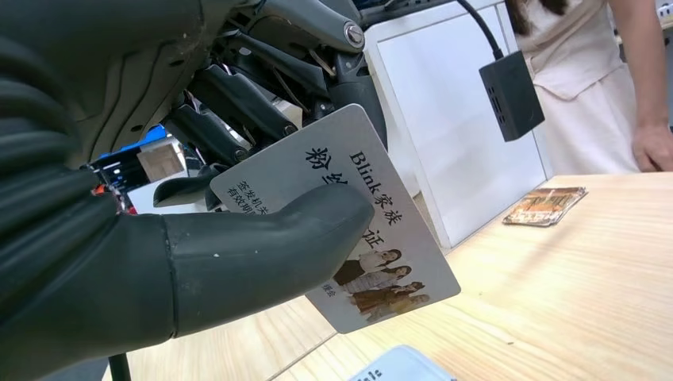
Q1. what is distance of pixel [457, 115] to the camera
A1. Approximately 37.4 cm.

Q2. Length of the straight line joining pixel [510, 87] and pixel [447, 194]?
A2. Approximately 12.7 cm.

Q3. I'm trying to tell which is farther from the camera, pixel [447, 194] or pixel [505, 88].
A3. Pixel [447, 194].

